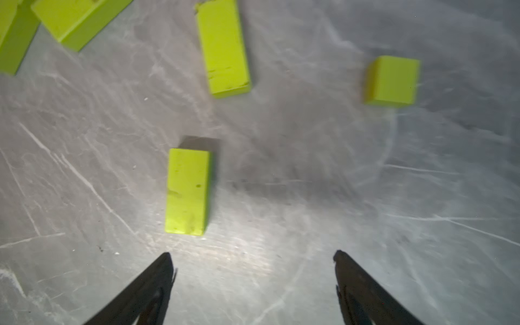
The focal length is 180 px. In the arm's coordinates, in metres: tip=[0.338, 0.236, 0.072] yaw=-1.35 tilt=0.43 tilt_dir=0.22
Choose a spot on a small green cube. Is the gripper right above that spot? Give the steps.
Small green cube: at (392, 81)
Spot straight below the gripper: (255, 221)
Offset right in the picture ≈ 0.100 m
Offset up in the picture ≈ 0.103 m
Picture right, in the arm's axes = (cos(yaw), sin(yaw)) = (cos(-1.35), sin(-1.35)) = (0.219, -0.976)
Picture up, in the arm's axes = (-sin(yaw), cos(yaw)) = (0.976, 0.219)
Move = offset right · picture right + offset up · picture up = 0.100 · (0.219, -0.976) + 0.103 · (0.976, 0.219) = (0.122, -0.075) m
Goal = tip + move = (0.338, 0.236) + (0.122, -0.075) = (0.460, 0.161) m
Length of the move = √(0.122² + (-0.075)²) = 0.143 m
Lined up (within 0.02 m)? 0.143 ≥ 0.02, so no
